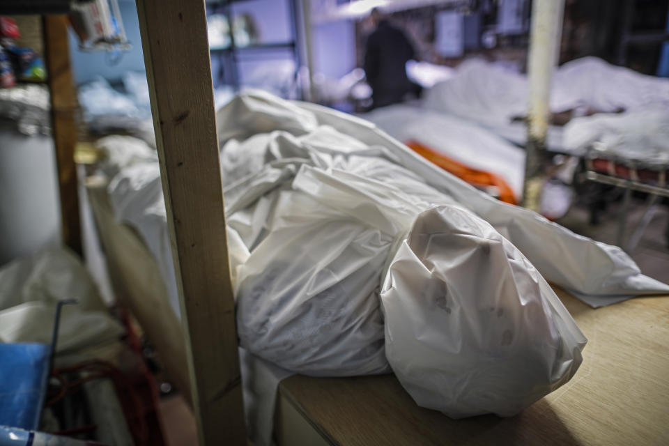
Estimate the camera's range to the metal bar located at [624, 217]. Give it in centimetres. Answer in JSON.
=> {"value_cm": 304.7}
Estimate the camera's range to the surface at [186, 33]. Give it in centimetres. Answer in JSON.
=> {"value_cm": 181.5}
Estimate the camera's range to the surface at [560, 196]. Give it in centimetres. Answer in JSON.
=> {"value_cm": 385.2}
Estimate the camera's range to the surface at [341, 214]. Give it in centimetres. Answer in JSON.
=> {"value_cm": 211.0}
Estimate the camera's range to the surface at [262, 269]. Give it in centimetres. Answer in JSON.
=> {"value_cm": 209.2}
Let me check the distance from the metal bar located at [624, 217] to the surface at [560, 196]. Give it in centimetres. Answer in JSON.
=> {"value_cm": 81.9}
